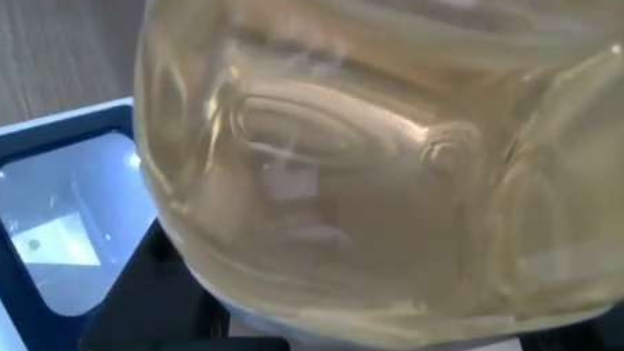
The distance between the camera and point (90, 21) comes out to 30.3 cm.
From the viewpoint of this photo, point (63, 66) is 27.1 cm away.
Of the pair point (43, 273) and point (111, 2), the one farther out is point (111, 2).
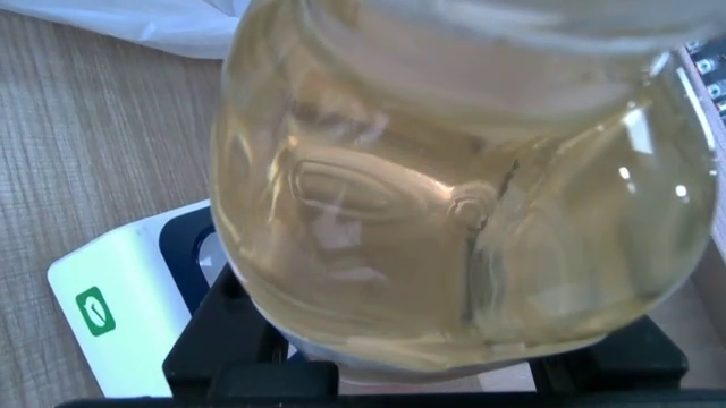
The distance between the camera and point (168, 94) comes out to 23.6 cm.
From the viewpoint of this photo, point (188, 127) is 23.9 cm away.
Of the pair point (41, 149) and point (96, 351), the one farther out is point (41, 149).
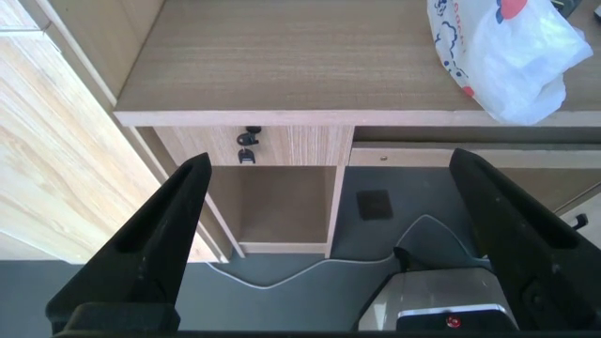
The distance between the camera and point (311, 136) comes out to 45.1 cm.
From the viewpoint of this photo, point (194, 301) is 95.1 cm away.
Of the pair point (304, 254) and point (577, 316), the one farther out is point (304, 254).
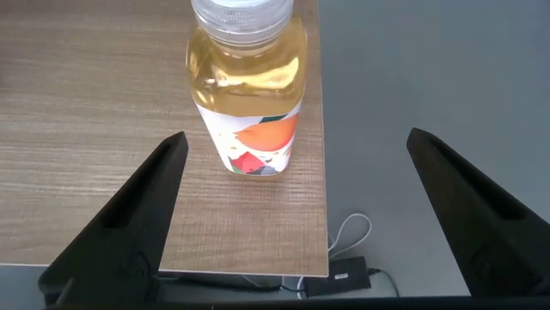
The distance between the camera and point (192, 211) comes out to 24.8 cm.
From the viewpoint of this photo, point (526, 118) is 116.4 cm away.
Of the pair point (427, 20) and point (33, 190), the one farther out is point (427, 20).
